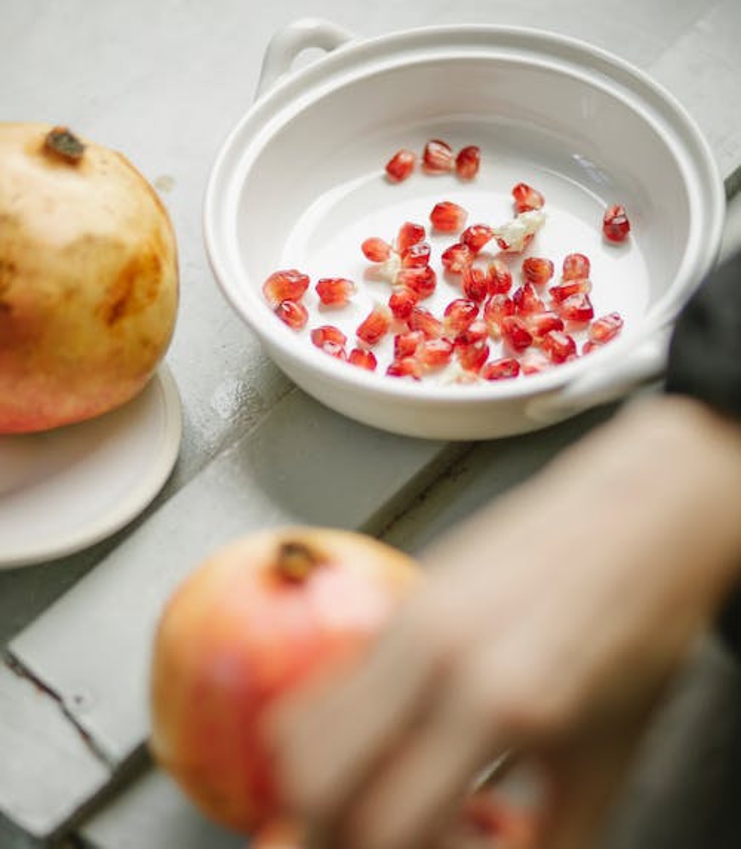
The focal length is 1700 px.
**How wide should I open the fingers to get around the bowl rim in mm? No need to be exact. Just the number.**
192

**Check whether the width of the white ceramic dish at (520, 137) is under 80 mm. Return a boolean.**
False

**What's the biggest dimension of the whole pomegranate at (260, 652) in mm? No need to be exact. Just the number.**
82

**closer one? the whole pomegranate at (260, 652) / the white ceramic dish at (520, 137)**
whole pomegranate

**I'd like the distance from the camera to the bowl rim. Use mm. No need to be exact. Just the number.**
665

